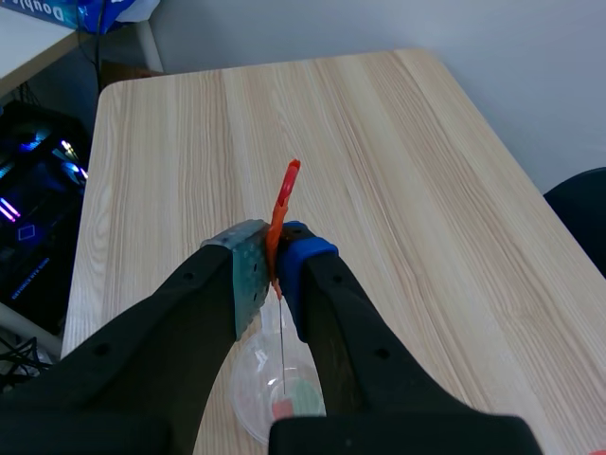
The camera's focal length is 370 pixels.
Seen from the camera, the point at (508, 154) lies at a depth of 0.537 metres.
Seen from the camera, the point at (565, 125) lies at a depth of 0.687 metres.
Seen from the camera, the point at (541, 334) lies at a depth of 0.386 metres.
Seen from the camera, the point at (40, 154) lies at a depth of 0.878 metres.
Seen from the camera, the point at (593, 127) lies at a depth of 0.668 metres.
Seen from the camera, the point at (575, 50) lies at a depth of 0.598 metres.
